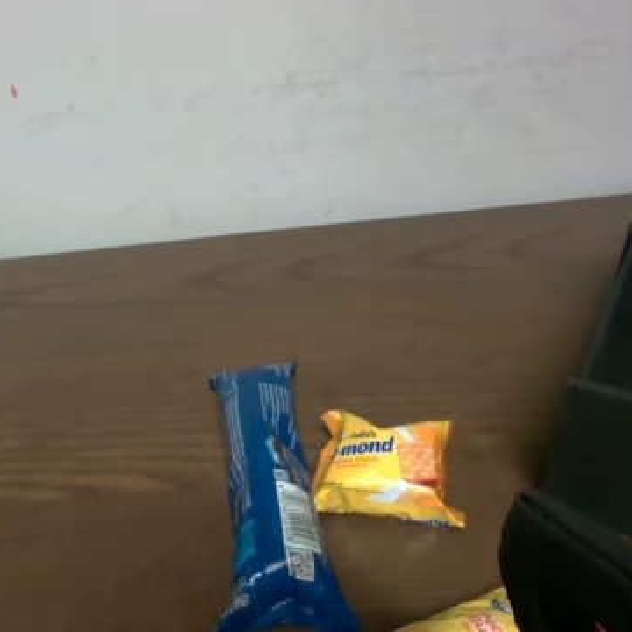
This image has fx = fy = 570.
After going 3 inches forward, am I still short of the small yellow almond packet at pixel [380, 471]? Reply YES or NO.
YES
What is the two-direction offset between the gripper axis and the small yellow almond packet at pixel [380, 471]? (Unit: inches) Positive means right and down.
2.8, 4.6
